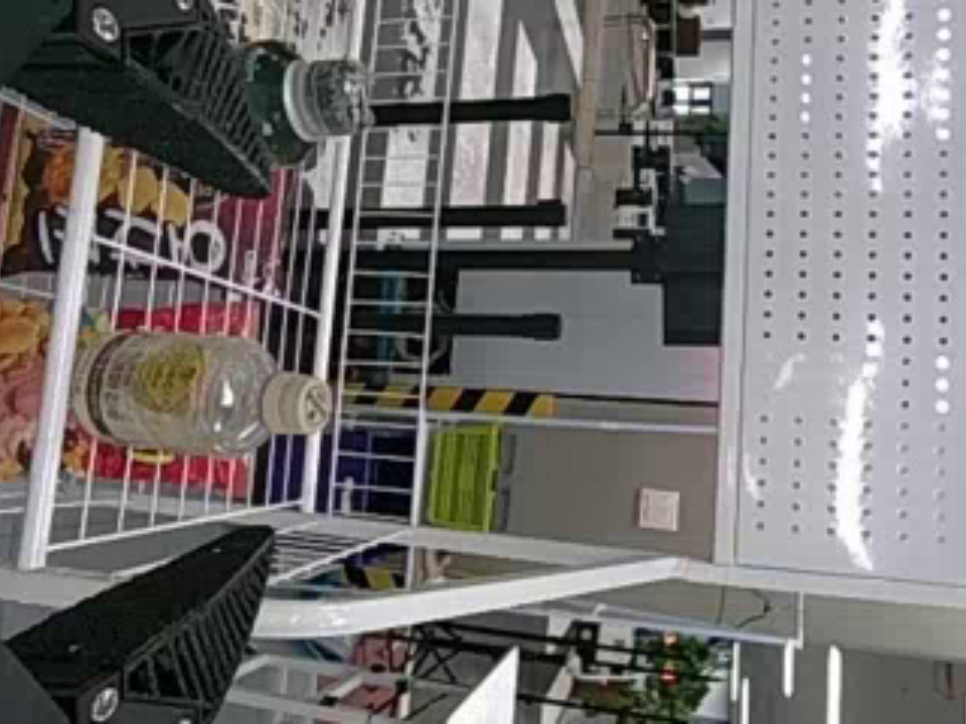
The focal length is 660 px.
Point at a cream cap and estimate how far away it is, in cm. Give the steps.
Position in the image: (297, 405)
Edges: (264, 402), (330, 402)
Span in pixels = 330 - 264 = 66 px
Physical span: about 3.2 cm
Depth = focal length * physical span / span in pixels = 660 * 3.2 / 66 = 32.0 cm
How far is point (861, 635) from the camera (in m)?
1.92
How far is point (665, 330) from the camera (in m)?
1.55
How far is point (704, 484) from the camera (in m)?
2.05
